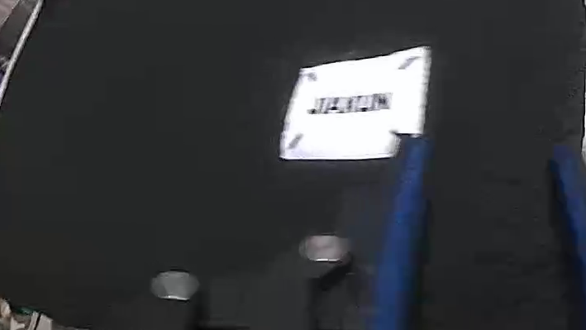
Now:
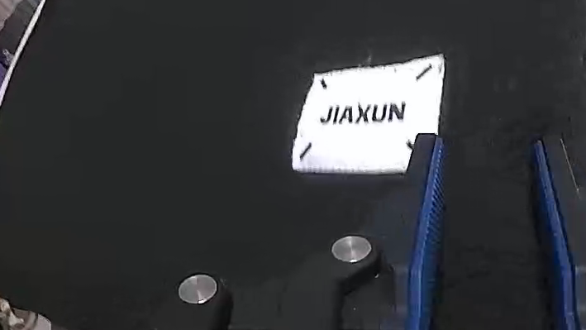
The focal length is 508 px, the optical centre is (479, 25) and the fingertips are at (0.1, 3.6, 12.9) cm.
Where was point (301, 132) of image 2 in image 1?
[289, 124]
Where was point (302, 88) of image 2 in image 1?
[289, 82]
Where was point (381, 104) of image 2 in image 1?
[367, 94]
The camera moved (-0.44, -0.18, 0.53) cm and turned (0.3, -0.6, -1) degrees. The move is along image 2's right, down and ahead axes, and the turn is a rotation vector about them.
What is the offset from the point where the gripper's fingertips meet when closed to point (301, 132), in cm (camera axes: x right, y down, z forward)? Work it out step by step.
Same point in image 1: (289, 124)
Lens distortion: too large to triangulate
Depth ≈ 17.9 cm
Right of the camera ≈ -6.7 cm
Down from the camera ≈ 4.0 cm
Offset = (right, down, depth) - fingertips = (-6.7, 4.0, 17.9) - (0.1, 3.6, 12.9) = (-6.8, 0.4, 5.0) cm
Between the fingers? no
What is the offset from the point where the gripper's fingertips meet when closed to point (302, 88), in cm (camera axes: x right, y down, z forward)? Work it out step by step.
Same point in image 1: (289, 82)
Lens distortion: small
With the camera's turn undone = (289, 82) rotated by (-0.3, 0.6, 1) degrees = (294, 81)
Shift in x = 294 - 302 = -8 px, too small to triangulate
Depth ≈ 19.3 cm
Right of the camera ≈ -7.1 cm
Down from the camera ≈ 2.5 cm
Offset = (right, down, depth) - fingertips = (-7.1, 2.5, 19.3) - (0.1, 3.6, 12.9) = (-7.2, -1.1, 6.4) cm
Between the fingers? no
